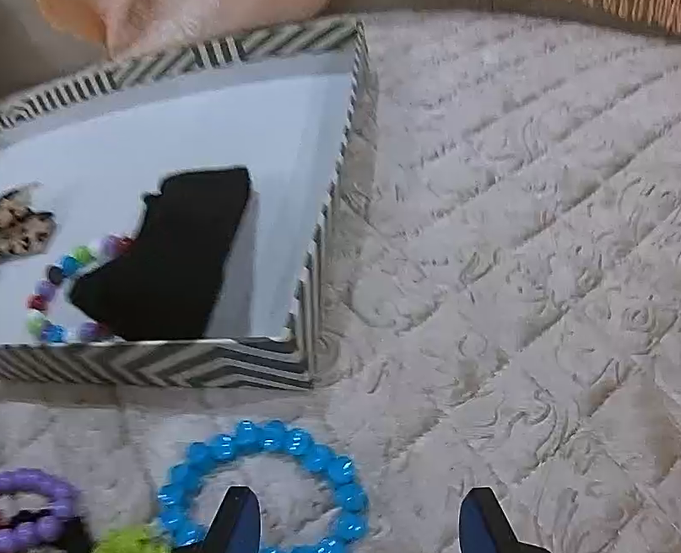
Question: What's the camera's distance to the spot at [151, 289], in mm?
Answer: 177 mm.

Question: Measure the straight-line distance from the spot at [425, 121] to the spot at [151, 289]. Use mm.
Answer: About 170 mm, straight-line.

Question: What's the difference between how far the spot at [247, 31] is and how far the spot at [629, 414] is from the camera, in mm?
Answer: Estimated 248 mm.

